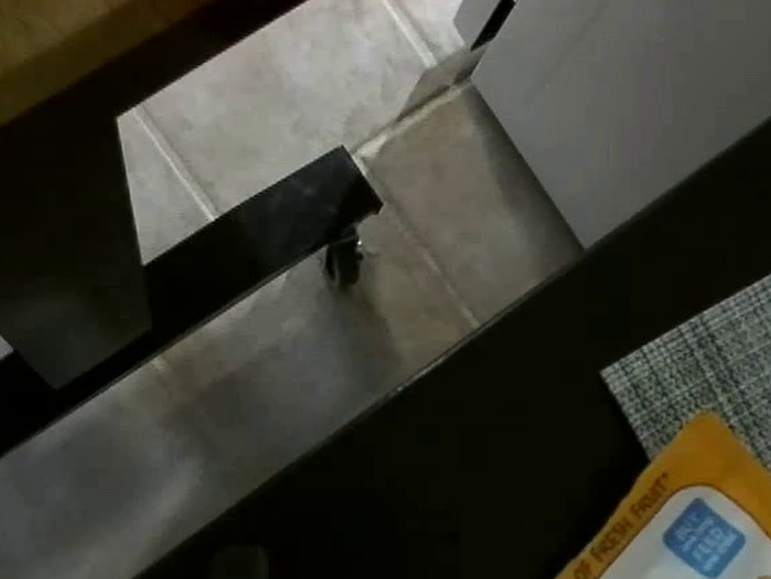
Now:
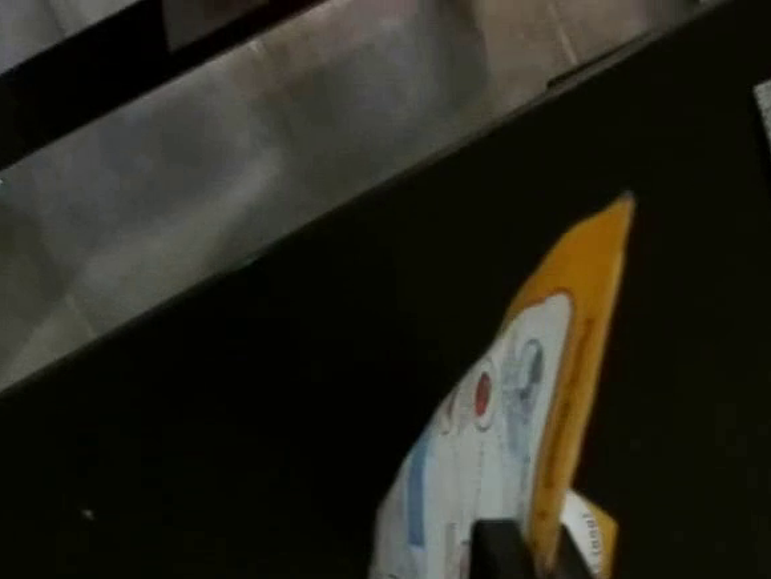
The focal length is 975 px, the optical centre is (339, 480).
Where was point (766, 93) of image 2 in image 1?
[616, 376]
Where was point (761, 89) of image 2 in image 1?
[609, 373]
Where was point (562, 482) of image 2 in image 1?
moved
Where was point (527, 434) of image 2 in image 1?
moved
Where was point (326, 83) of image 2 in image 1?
[234, 389]
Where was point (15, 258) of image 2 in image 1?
out of view
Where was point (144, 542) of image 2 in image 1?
out of view
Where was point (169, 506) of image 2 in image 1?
out of view
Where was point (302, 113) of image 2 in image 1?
[214, 421]
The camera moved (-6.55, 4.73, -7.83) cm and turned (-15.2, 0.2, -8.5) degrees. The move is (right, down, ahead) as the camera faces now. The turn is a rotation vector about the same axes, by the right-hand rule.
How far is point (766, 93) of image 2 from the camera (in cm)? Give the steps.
In image 1: (616, 376)
Lens distortion: small
Corrected for the turn = (616, 376) rotated by (15.2, -0.2, 8.5) degrees = (662, 147)
Disparity in x = 662 - 766 = -104 px
Pixels from centre = 662 - 339 = 323 px
Depth = (focal length × move right - pixels from centre × move ahead) / disparity = (975 × (-6.55) - 323 × (-7.83)) / (-104) = (-6386.25 - (-2529.09)) / (-104) = -3857.16 / (-104) = 37.1 cm
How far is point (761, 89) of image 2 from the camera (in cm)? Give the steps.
In image 1: (609, 373)
Lens distortion: small
Corrected for the turn = (609, 373) rotated by (15.2, -0.2, 8.5) degrees = (656, 143)
Disparity in x = 656 - 761 = -105 px
Pixels from centre = 656 - 339 = 317 px
Depth = (focal length × move right - pixels from centre × move ahead) / disparity = (975 × (-6.55) - 317 × (-7.83)) / (-105) = (-6386.25 - (-2482.11)) / (-105) = -3904.14 / (-105) = 37.2 cm
